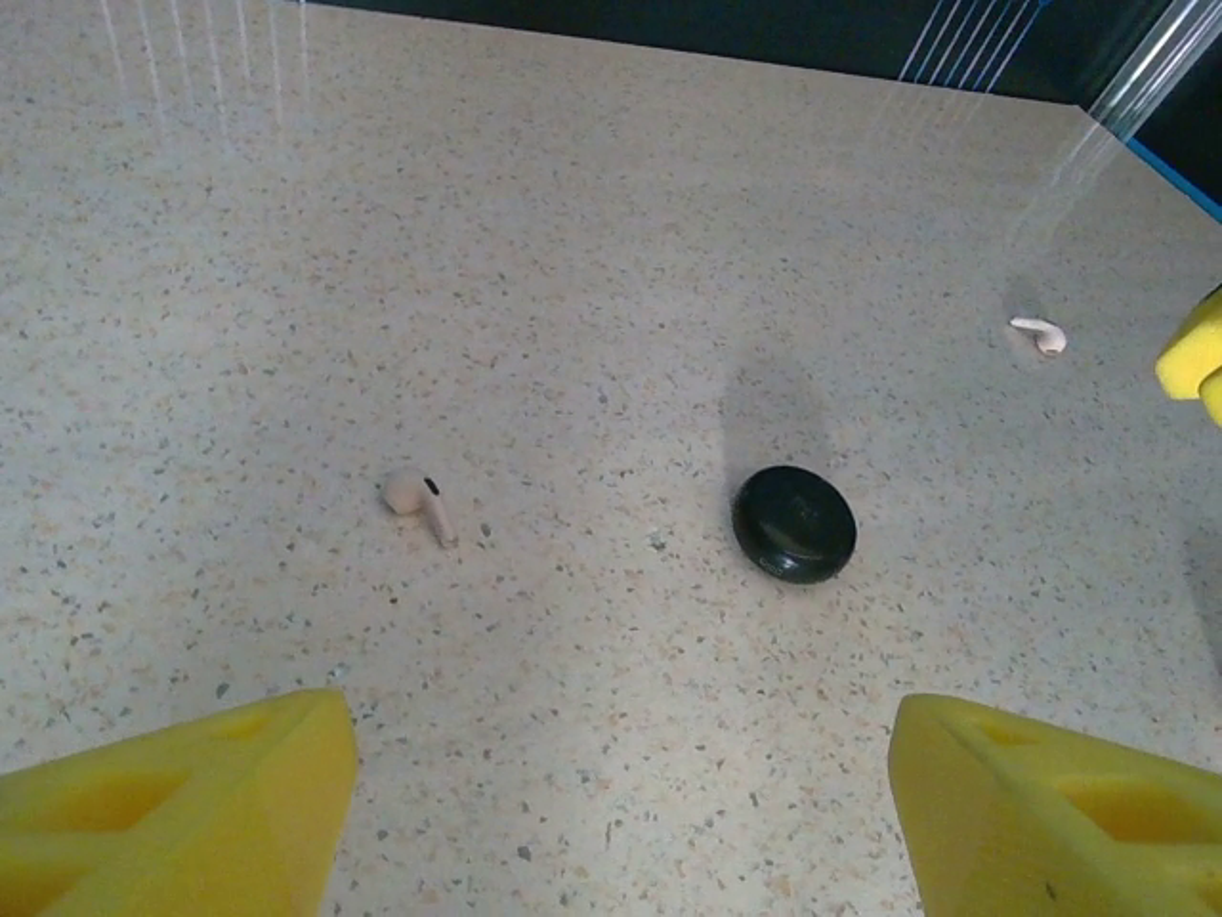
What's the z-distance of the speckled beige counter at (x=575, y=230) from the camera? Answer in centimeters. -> Depth: 39.3 cm.
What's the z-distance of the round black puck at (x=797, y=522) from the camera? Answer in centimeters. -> Depth: 27.9 cm.
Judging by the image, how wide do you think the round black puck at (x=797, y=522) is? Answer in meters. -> 0.048 m
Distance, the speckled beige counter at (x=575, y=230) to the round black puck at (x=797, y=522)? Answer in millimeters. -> Estimated: 204 mm.
